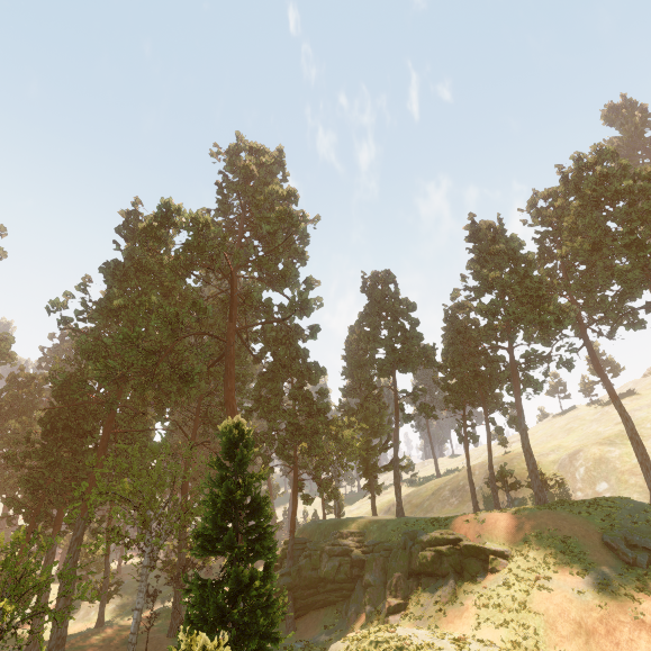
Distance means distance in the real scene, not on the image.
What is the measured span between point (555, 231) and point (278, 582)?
4814 centimetres

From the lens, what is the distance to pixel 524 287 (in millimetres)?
36748

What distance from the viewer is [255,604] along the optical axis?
16358 mm

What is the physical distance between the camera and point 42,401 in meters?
61.0

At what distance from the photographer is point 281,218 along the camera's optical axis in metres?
36.6

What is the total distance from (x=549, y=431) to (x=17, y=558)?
72.1 metres

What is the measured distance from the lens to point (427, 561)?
2656 centimetres

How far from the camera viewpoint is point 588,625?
18.5 m

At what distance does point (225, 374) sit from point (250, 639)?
20.9 meters

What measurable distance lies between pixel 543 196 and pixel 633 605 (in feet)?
140

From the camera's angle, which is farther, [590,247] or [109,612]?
[109,612]

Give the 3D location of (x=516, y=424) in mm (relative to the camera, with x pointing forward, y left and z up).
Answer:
(39020, -20961, -10892)

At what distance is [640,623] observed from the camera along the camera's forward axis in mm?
18124

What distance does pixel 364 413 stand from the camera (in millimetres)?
52768

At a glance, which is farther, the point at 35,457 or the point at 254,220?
the point at 254,220

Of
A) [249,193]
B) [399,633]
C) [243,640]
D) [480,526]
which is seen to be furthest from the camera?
[249,193]

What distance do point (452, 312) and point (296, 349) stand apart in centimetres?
1977

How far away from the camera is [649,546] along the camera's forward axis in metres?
21.8

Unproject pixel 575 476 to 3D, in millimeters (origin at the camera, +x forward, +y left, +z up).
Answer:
(41565, -29302, -17731)

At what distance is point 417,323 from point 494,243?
12.0 meters

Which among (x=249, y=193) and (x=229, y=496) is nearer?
(x=229, y=496)

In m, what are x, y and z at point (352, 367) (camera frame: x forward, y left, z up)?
(43.90, -3.30, -5.14)

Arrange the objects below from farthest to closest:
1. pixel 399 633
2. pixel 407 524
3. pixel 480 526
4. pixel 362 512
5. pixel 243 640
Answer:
1. pixel 362 512
2. pixel 407 524
3. pixel 480 526
4. pixel 399 633
5. pixel 243 640
